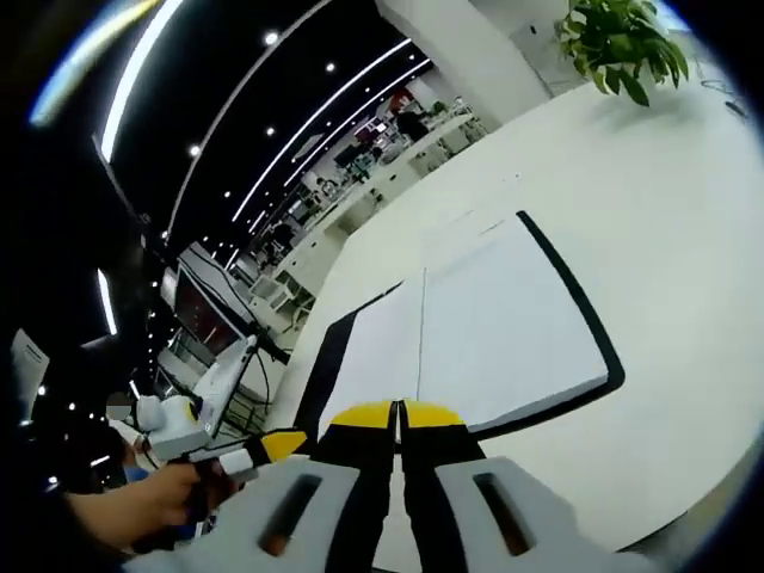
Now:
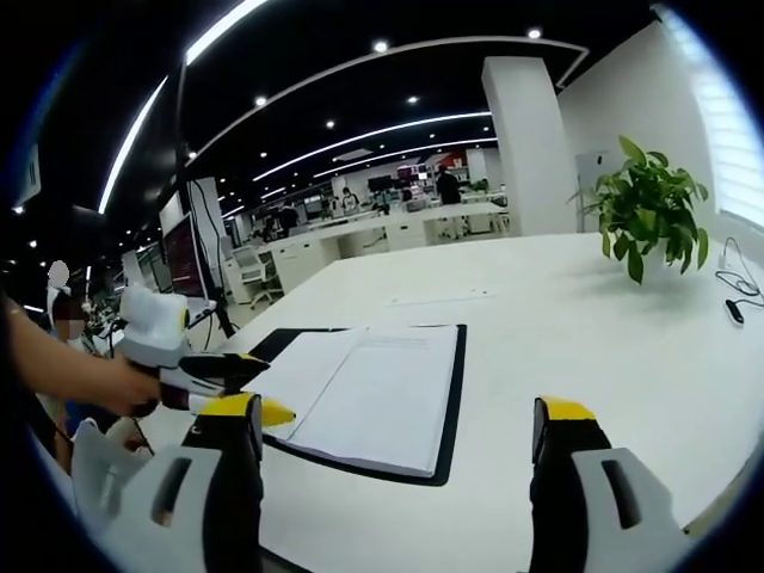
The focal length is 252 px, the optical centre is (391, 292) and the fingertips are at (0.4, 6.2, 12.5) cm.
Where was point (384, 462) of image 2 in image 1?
[549, 393]
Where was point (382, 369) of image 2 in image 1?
[470, 294]
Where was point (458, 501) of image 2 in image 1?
[651, 388]
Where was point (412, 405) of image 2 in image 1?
[532, 310]
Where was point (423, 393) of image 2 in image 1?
[534, 291]
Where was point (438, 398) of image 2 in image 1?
[554, 286]
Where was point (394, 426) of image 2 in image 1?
[531, 345]
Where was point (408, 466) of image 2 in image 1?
[579, 382]
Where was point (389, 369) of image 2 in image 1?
[478, 290]
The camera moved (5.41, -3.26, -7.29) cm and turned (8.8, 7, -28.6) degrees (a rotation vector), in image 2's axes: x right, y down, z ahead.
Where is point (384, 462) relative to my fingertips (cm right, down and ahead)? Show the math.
In image 1: (549, 393)
Lens distortion: too large to triangulate
Depth by eye ≈ 22.3 cm
Right of the camera ≈ -0.8 cm
Down from the camera ≈ 17.9 cm
Offset = (right, down, depth) - fingertips = (-0.8, 17.9, 22.3) - (0.4, 6.2, 12.5) = (-1.2, 11.7, 9.8) cm
Between the fingers? no
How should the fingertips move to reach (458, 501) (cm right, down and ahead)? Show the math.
In image 1: (651, 388)
Lens distortion: too large to triangulate
Depth by eye ≈ 17.1 cm
Right of the camera ≈ 6.3 cm
Down from the camera ≈ 19.8 cm
Offset = (right, down, depth) - fingertips = (6.3, 19.8, 17.1) - (0.4, 6.2, 12.5) = (5.9, 13.6, 4.6) cm
Between the fingers? no
